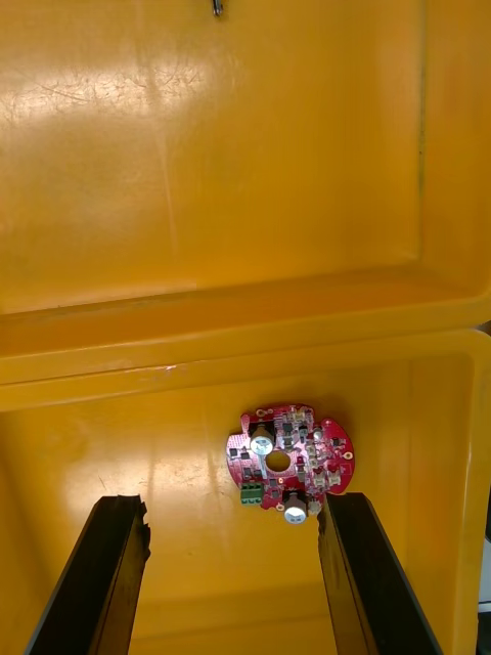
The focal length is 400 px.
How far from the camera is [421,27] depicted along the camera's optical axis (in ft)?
0.703

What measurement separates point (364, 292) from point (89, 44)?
0.200 metres

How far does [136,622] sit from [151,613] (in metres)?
0.016

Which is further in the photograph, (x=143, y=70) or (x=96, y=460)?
(x=96, y=460)

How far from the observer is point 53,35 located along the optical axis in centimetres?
21.0

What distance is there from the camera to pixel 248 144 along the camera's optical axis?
231mm

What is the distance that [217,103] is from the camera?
0.733 ft

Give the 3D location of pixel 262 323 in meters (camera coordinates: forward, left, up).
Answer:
(0.198, -0.013, -0.003)

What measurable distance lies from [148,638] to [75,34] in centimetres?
45.5

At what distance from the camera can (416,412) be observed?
0.915 feet

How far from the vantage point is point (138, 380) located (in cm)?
20.5

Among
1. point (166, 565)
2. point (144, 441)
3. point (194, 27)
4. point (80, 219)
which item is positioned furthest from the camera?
point (166, 565)

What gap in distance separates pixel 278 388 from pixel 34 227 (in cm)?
18.7

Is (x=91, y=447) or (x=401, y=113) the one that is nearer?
(x=401, y=113)

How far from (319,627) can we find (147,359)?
12.06 inches

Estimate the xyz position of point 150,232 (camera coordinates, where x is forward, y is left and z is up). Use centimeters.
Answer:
(24.4, 5.2, 5.1)

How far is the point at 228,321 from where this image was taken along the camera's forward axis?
0.677 feet

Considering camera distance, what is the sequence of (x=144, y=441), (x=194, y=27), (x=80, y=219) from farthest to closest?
(x=144, y=441)
(x=80, y=219)
(x=194, y=27)

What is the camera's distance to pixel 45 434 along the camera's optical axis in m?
0.286

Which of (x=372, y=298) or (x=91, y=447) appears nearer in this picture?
(x=372, y=298)

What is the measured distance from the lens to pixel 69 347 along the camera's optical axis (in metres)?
0.204

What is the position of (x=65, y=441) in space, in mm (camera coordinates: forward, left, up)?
(288, 123, -89)

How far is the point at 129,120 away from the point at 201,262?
0.090 meters
